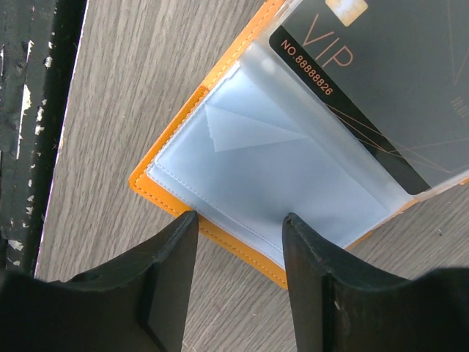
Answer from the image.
> Is the dark card near [443, 81] left or right of the robot hand?
right
> If the hand keeps moving straight where it points, how far until the fingertips are level with the dark card near [443, 81]?
0.013 m
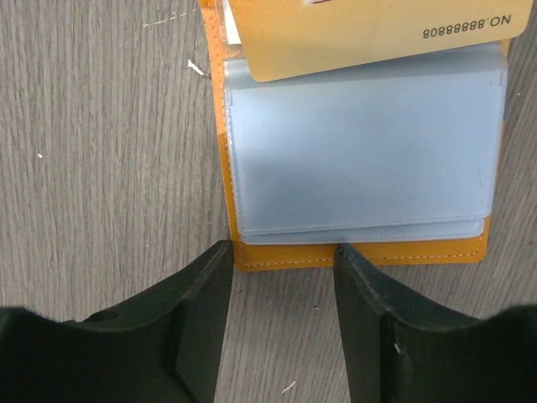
> Is the gold credit card near [340, 42] left or right of the robot hand?
right
> If the hand keeps moving straight where it points, how far until the fingertips are level with the gold credit card near [340, 42]?
0.029 m
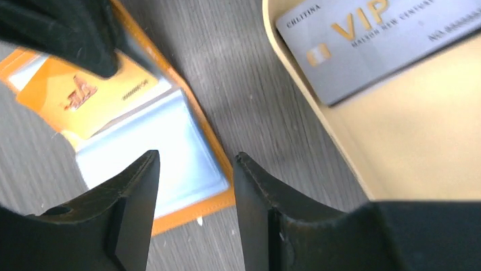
> Is the thin orange card near [86, 95] left or right of the robot hand?
left
> If the hand keeps moving straight where it points, how far until the fingertips are level with the oval tan tray near [431, 132]?
0.015 m
